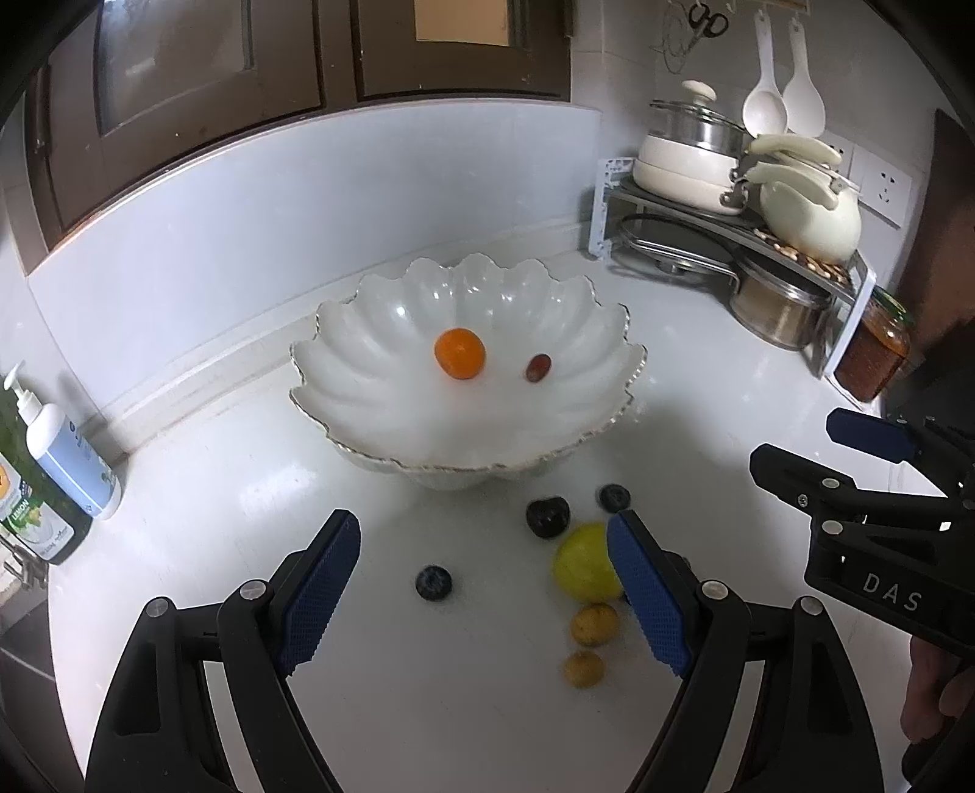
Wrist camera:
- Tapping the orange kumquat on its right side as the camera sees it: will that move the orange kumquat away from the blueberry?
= yes
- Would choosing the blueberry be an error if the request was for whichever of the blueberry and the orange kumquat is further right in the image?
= no
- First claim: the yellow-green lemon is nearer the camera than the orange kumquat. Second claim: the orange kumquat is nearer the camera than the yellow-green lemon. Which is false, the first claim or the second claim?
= the second claim
